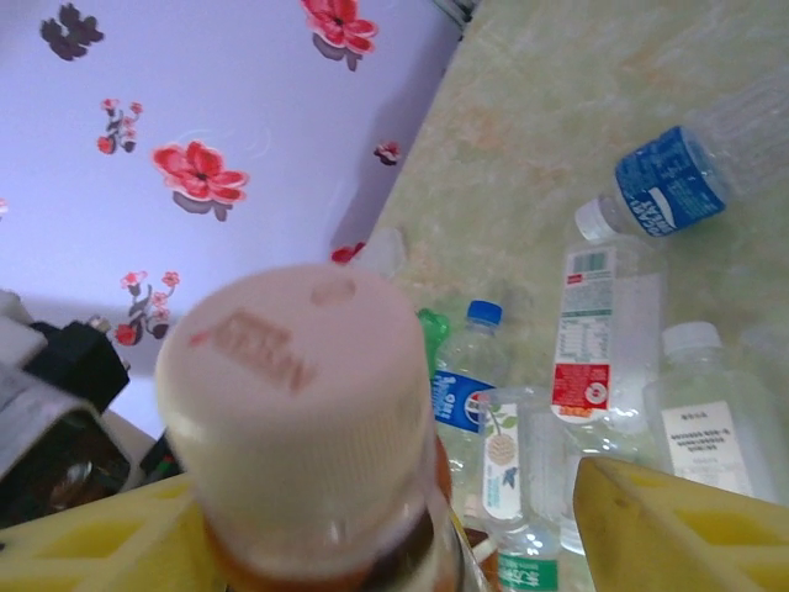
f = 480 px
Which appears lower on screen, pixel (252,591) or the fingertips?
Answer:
pixel (252,591)
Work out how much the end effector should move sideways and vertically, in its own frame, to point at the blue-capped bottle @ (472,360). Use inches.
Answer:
right: 2.5 inches and down: 6.0 inches
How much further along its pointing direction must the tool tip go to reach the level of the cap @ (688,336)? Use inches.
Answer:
7.0 inches
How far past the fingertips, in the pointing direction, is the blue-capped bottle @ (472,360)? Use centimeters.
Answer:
28.8 centimeters
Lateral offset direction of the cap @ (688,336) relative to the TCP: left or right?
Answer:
right
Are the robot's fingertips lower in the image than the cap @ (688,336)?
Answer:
yes
